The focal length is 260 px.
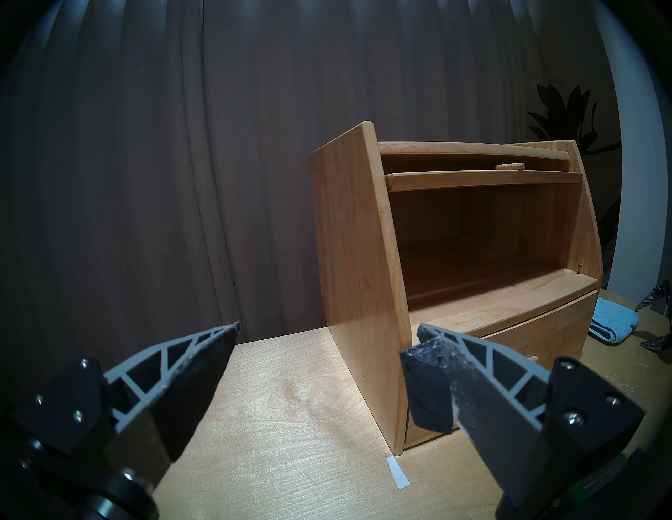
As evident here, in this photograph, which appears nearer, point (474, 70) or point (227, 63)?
point (227, 63)

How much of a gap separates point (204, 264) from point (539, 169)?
1.077 meters

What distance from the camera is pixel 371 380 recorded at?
0.353 meters

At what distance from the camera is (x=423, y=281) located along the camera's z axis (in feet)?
1.371

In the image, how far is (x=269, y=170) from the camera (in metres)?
0.992

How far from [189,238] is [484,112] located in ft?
4.925

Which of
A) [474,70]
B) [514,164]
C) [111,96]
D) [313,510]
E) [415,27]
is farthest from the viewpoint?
[474,70]

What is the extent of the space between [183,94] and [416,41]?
1.023 metres

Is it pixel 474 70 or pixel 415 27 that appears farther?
pixel 474 70

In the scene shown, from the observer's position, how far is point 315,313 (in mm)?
1181

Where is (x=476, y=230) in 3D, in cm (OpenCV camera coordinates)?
(35.6, -7.0, 60.8)

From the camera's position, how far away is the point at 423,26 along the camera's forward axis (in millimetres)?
995

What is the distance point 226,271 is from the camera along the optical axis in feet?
3.358

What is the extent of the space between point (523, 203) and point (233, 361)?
0.672 meters

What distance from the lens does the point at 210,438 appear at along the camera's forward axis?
0.334m

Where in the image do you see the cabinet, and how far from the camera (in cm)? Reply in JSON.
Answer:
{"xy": [348, 254], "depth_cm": 36.7}

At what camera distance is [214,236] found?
97.9 cm

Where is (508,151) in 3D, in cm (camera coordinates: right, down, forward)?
(26.3, -16.0, 34.5)
